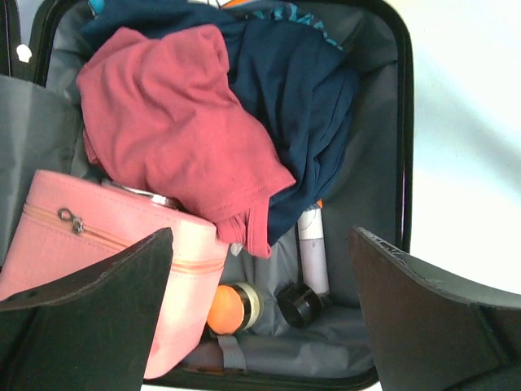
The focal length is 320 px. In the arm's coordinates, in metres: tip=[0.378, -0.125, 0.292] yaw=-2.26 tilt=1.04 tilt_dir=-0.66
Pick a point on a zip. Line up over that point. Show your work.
Zip: pixel (77, 226)
Spot straight below the gripper: (269, 241)
Error right in the picture ≈ -0.168 m
Error up in the picture ≈ 0.014 m
Picture right, in the arm's axes = (cos(yaw), sin(yaw)) = (cos(-2.26), sin(-2.26)) = (-0.636, -0.772)
Picture up, in the arm's axes = (-sin(yaw), cos(yaw)) = (0.772, -0.636)
Move = error right × picture right + error up × picture up = -0.168 × (-0.636, -0.772) + 0.014 × (0.772, -0.636) = (0.118, 0.121) m
New position = tip + move = (0.378, -0.125) + (0.118, 0.121) = (0.496, -0.004) m
Length of the move = √(0.118² + 0.121²) = 0.169 m
Lined up already (within 0.02 m)? 0.169 ≥ 0.02, so no
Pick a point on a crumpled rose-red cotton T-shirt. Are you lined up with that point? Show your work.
Crumpled rose-red cotton T-shirt: pixel (179, 122)
Spot straight below the gripper: (269, 241)
Error right in the picture ≈ -0.082 m
Error up in the picture ≈ 0.110 m
Picture right, in the arm's axes = (cos(yaw), sin(yaw)) = (cos(-2.26), sin(-2.26)) = (-0.636, -0.772)
Picture up, in the arm's axes = (-sin(yaw), cos(yaw)) = (0.772, -0.636)
Move = error right × picture right + error up × picture up = -0.082 × (-0.636, -0.772) + 0.110 × (0.772, -0.636) = (0.137, -0.007) m
New position = tip + move = (0.378, -0.125) + (0.137, -0.007) = (0.515, -0.132) m
Length of the move = √(0.137² + (-0.007)²) = 0.137 m
Lined up (within 0.02 m)? 0.137 ≥ 0.02, so no
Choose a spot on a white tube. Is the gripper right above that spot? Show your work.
White tube: pixel (311, 244)
Spot straight below the gripper: (269, 241)
Error right in the picture ≈ 0.049 m
Error up in the picture ≈ -0.003 m
Picture right, in the arm's axes = (cos(yaw), sin(yaw)) = (cos(-2.26), sin(-2.26)) = (-0.636, -0.772)
Picture up, in the arm's axes = (-sin(yaw), cos(yaw)) = (0.772, -0.636)
Move = error right × picture right + error up × picture up = 0.049 × (-0.636, -0.772) + (-0.003) × (0.772, -0.636) = (-0.033, -0.036) m
New position = tip + move = (0.378, -0.125) + (-0.033, -0.036) = (0.345, -0.161) m
Length of the move = √((-0.033)² + (-0.036)²) = 0.049 m
Lined up (within 0.02 m)? 0.049 ≥ 0.02, so no
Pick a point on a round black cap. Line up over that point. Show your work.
Round black cap: pixel (299, 303)
Spot straight below the gripper: (269, 241)
Error right in the picture ≈ 0.033 m
Error up in the picture ≈ -0.070 m
Picture right, in the arm's axes = (cos(yaw), sin(yaw)) = (cos(-2.26), sin(-2.26)) = (-0.636, -0.772)
Picture up, in the arm's axes = (-sin(yaw), cos(yaw)) = (0.772, -0.636)
Move = error right × picture right + error up × picture up = 0.033 × (-0.636, -0.772) + (-0.070) × (0.772, -0.636) = (-0.075, 0.019) m
New position = tip + move = (0.378, -0.125) + (-0.075, 0.019) = (0.303, -0.106) m
Length of the move = √((-0.075)² + 0.019²) = 0.077 m
Lined up already (within 0.02 m)? 0.077 ≥ 0.02, so no
